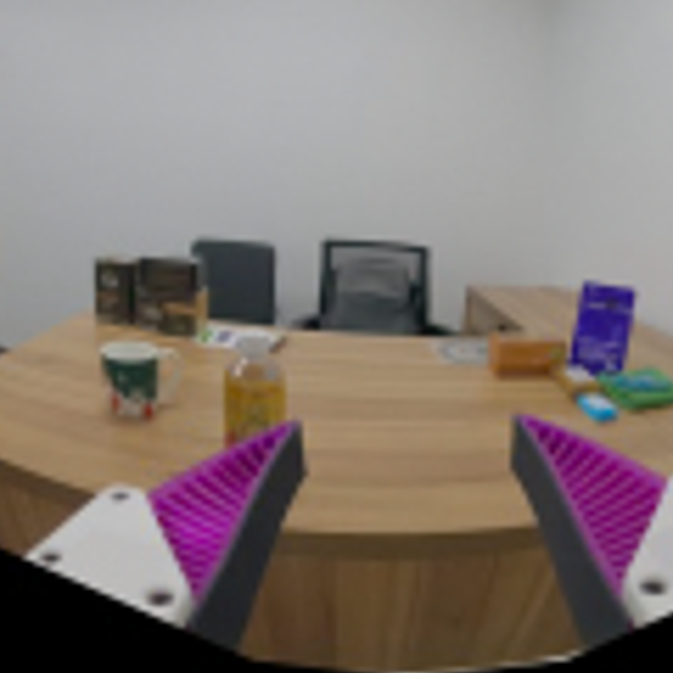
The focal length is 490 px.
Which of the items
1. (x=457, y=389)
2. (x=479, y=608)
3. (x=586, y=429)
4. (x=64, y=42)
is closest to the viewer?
(x=479, y=608)

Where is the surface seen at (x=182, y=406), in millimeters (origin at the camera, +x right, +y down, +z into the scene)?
(-238, 115, 726)

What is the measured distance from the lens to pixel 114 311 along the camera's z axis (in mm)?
1036

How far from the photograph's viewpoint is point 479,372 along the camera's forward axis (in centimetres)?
96.4

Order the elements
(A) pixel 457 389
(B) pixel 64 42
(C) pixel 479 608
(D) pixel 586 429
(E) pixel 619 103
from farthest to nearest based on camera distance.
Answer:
(B) pixel 64 42
(E) pixel 619 103
(A) pixel 457 389
(D) pixel 586 429
(C) pixel 479 608

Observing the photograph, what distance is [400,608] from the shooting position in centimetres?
56.1

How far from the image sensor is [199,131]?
1976 mm

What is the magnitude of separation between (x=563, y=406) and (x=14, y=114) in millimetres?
2605

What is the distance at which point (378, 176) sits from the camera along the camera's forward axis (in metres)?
2.070

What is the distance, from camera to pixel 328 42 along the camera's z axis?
1.893 metres

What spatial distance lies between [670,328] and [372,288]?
41.30 inches

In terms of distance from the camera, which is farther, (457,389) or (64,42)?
(64,42)

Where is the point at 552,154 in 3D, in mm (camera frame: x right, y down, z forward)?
(1004, -831, 2016)

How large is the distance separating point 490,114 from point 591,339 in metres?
1.520

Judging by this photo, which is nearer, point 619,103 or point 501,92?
point 619,103

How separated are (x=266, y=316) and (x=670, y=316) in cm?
148.5

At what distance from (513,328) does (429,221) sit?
921 mm

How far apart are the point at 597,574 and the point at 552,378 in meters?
0.934

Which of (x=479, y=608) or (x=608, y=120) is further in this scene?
(x=608, y=120)

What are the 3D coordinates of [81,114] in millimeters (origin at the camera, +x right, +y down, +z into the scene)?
(-1257, -950, 1915)

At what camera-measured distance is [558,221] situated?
200.2cm

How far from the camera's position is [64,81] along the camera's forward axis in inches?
73.26

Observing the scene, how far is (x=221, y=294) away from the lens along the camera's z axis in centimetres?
197.3
